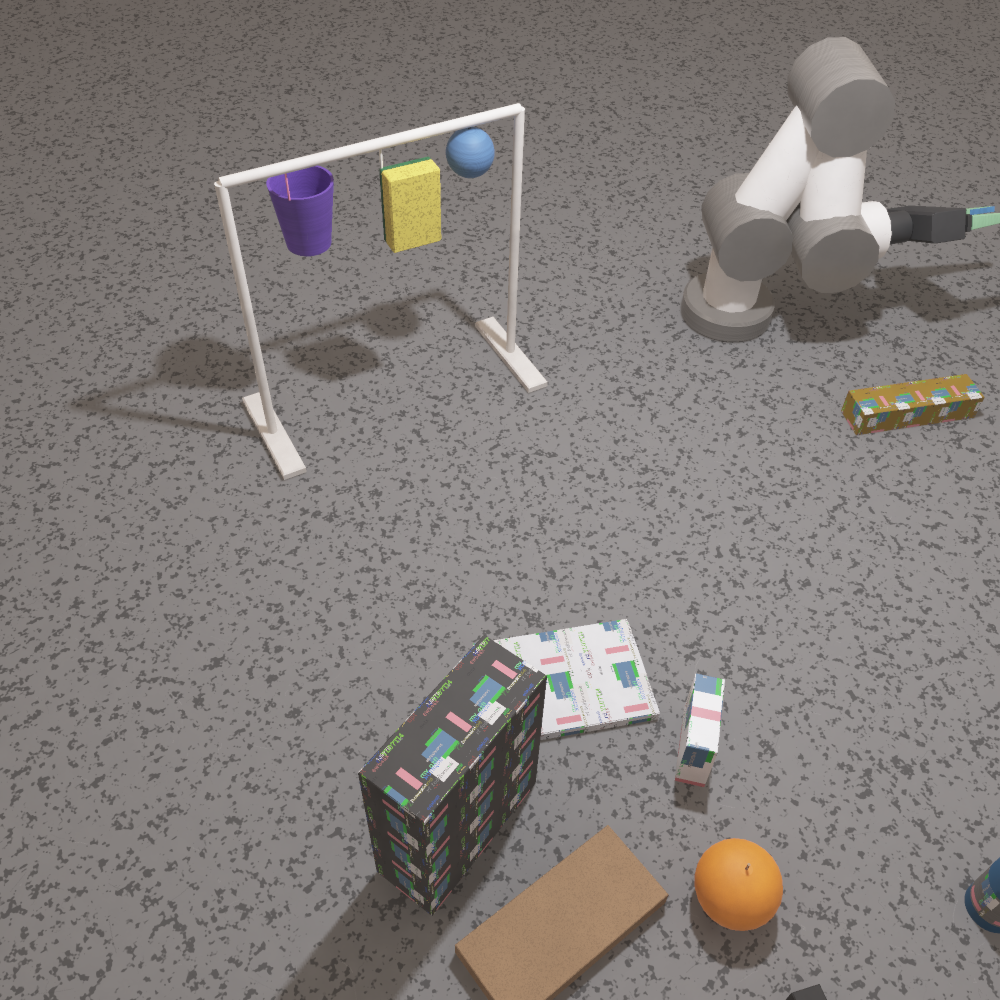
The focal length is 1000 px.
<question>How far off is the spot at pixel (542, 655) from whoever took this picture in cm?</question>
<answer>109.3</answer>
<question>Say how far the book seen at (588, 677) is from the box seen at (700, 730). In cm, please.</question>
<answer>15.0</answer>
<question>From this vantage point, how far off is the spot at pixel (953, 420) in cm?</question>
<answer>136.6</answer>
<question>Hey, which is nearer the camera, the spot at pixel (695, 327) or the ball seen at (470, 152)?</question>
<answer>ball seen at (470, 152)</answer>
<question>What is the distance between the camera and the box seen at (700, 730) in cm?</question>
<answer>96.8</answer>
<question>What's nearer the camera in this picture, the spot at pixel (555, 913) or the spot at pixel (13, 496)?</question>
<answer>spot at pixel (555, 913)</answer>
<question>Work out which of the sponge seen at (411, 204) and the spot at pixel (70, 306) is closer to the camera.</question>
<answer>sponge seen at (411, 204)</answer>
<question>The spot at pixel (953, 420) from the sponge seen at (411, 204), distance in cm?</question>
<answer>78.8</answer>
